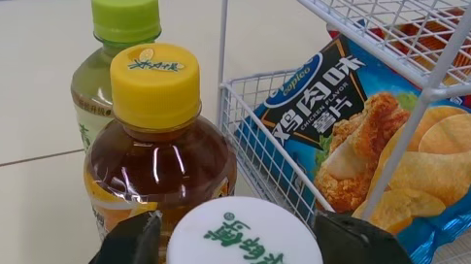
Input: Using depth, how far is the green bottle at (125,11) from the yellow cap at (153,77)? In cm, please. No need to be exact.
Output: 6
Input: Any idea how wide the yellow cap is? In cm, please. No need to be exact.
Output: 3
